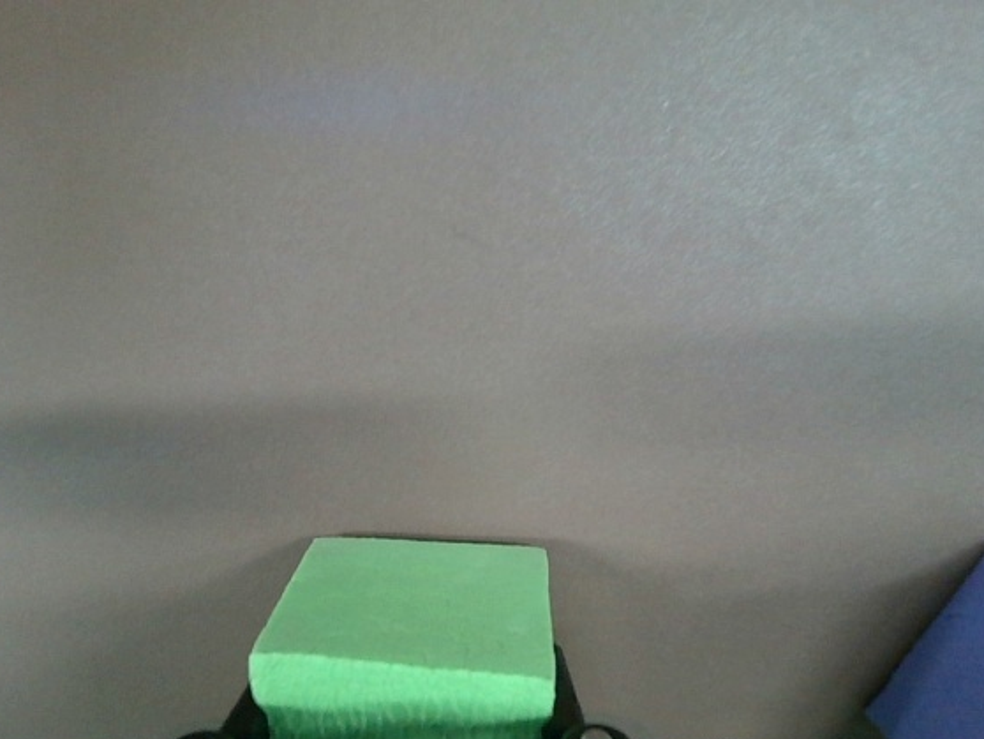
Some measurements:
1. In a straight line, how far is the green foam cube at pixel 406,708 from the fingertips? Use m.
0.042 m in a straight line.
